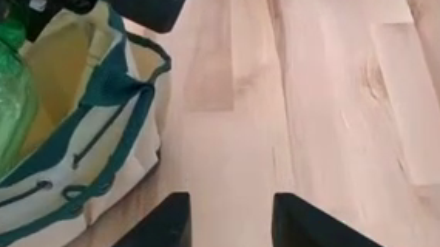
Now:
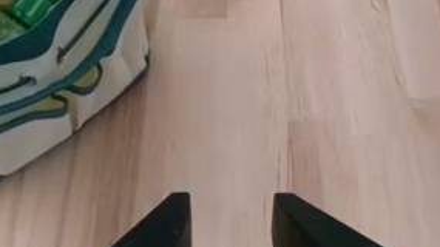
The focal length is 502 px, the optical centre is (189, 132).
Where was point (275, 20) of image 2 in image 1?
[280, 112]
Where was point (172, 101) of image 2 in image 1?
hidden
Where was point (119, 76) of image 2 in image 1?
[132, 173]
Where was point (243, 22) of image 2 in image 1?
[249, 114]
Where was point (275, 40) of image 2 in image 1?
[281, 132]
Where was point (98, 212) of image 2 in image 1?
out of view
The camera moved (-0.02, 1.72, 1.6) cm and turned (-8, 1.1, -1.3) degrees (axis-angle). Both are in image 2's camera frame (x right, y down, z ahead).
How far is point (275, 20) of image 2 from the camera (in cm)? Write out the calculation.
In image 1: (280, 112)
Lens distortion: small
With the camera's turn undone = (280, 112) rotated by (8, -1.1, 1.3) degrees = (273, 43)
Parallax in y = 43 − 20 = 23 px
Pixels from centre = 43 − 132 = -89 px
Depth = (focal length × move down − pixels from centre × move ahead) / parallax = (502 × 1.72 − (-89) × 1.6) / 23 = (863.44 − (-142.4)) / 23 = 1005.84 / 23 = 43.7 cm
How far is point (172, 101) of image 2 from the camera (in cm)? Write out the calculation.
In image 1: hidden, so can't triangulate
Depth ≈ 39.5 cm
